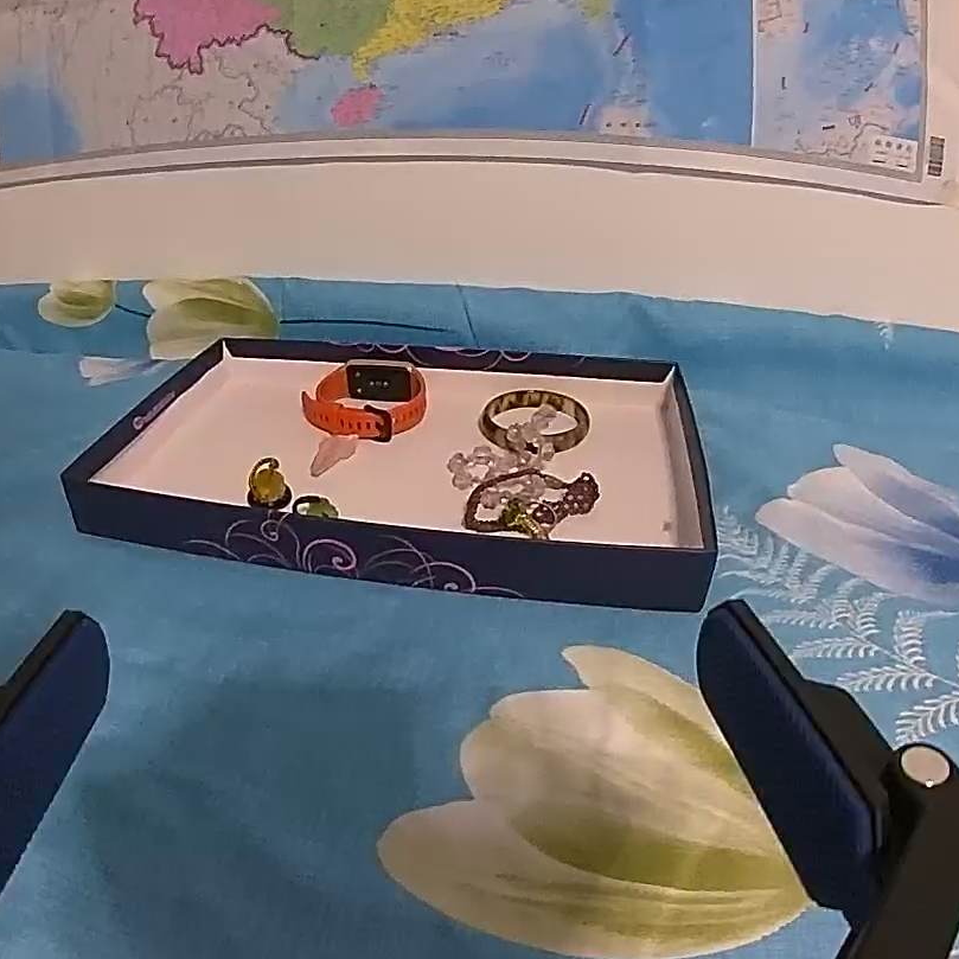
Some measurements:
Q1. Considering the gripper fingers open to 0.13 m, is the orange watch too wide to fit between them?
A1. no

Q2. Using the blue floral cloth at (371, 858) as the anchor, say whether the shallow dark blue box at (562, 569) is right or left of it in the image.
A2. right

Q3. To get to the shallow dark blue box at (562, 569), which way along the depth axis does the blue floral cloth at (371, 858) move, closer to the camera or farther from it?
A3. farther

Q4. Judging by depth from the camera, is the orange watch farther or closer than the blue floral cloth at (371, 858)?
A4. farther

Q5. Which side is the shallow dark blue box at (562, 569) on compared to the orange watch in the image, right or left?
A5. right

Q6. In the image, to move the orange watch to the shallow dark blue box at (562, 569), is the direction down or up?
A6. down

Q7. If someone slid the blue floral cloth at (371, 858) over to the orange watch, would it travel up or down in the frame?
A7. up

